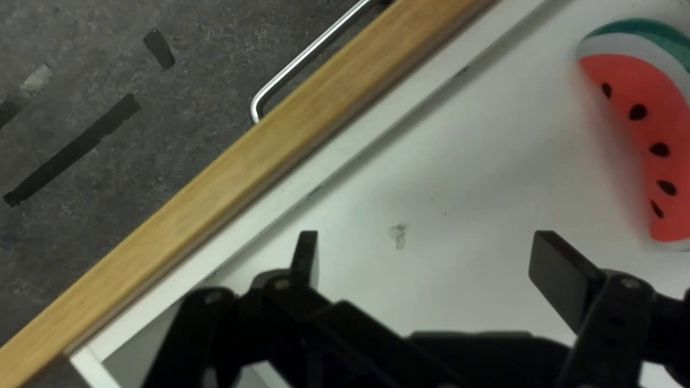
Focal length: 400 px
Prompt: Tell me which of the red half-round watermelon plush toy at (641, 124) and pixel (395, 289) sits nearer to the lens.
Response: It looks like the red half-round watermelon plush toy at (641, 124) is nearer.

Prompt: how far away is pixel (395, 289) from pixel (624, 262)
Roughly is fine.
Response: Somewhere around 0.15 meters.

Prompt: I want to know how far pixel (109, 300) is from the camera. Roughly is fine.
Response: The depth is 0.17 meters.

